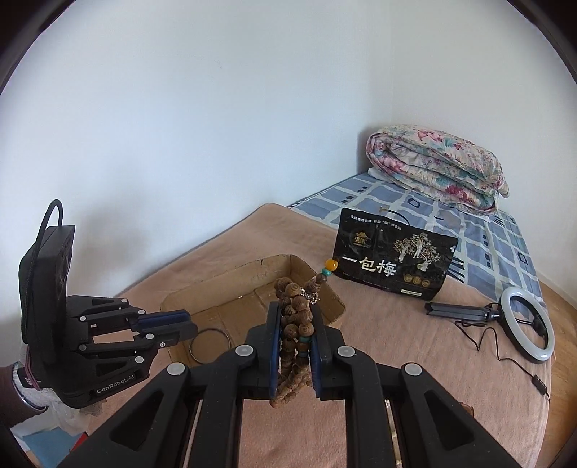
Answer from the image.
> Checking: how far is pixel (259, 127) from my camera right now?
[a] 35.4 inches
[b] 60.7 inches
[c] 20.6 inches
c
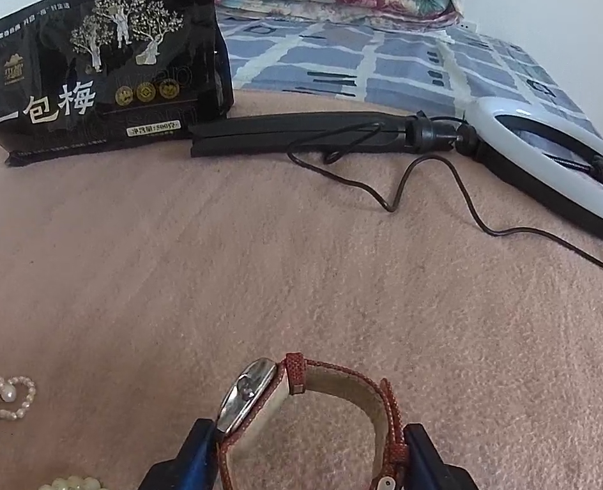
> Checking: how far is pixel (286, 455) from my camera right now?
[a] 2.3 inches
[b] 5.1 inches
b
